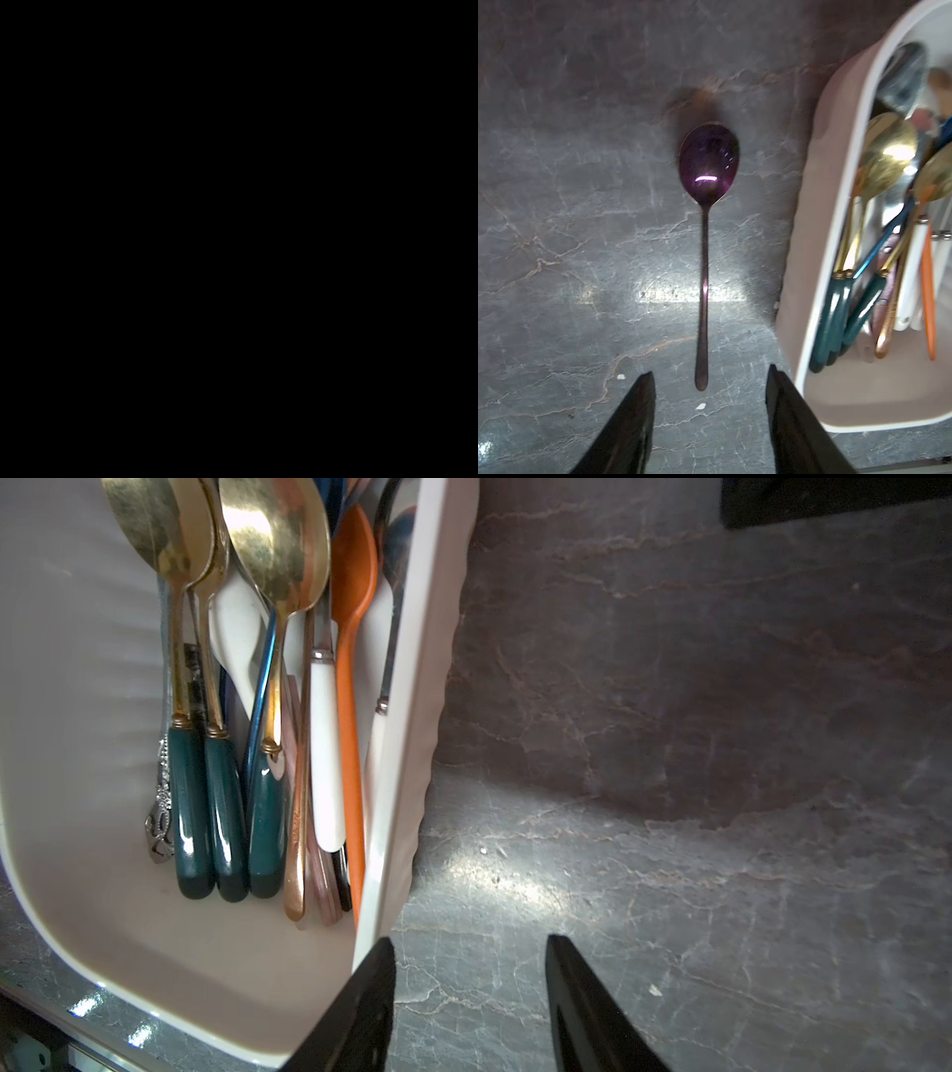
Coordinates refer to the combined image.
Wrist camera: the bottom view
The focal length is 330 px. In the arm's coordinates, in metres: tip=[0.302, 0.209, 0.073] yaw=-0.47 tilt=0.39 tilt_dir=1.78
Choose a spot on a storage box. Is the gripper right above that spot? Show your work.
Storage box: at (78, 683)
Spot straight below the gripper: (506, 864)
Gap right in the picture ≈ -0.190 m
Gap up in the picture ≈ 0.076 m
Picture right, in the arm's axes = (cos(yaw), sin(yaw)) = (cos(-0.47), sin(-0.47)) = (0.892, -0.453)
Picture up, in the arm's axes = (-sin(yaw), cos(yaw)) = (0.453, 0.892)
Move = gap right × picture right + gap up × picture up = -0.190 × (0.892, -0.453) + 0.076 × (0.453, 0.892) = (-0.135, 0.154) m
Goal = tip + move = (0.302, 0.209) + (-0.135, 0.154) = (0.167, 0.363) m
Distance to move = √((-0.135)² + 0.154²) = 0.205 m
Lined up (within 0.02 m)? 0.205 ≥ 0.02, so no
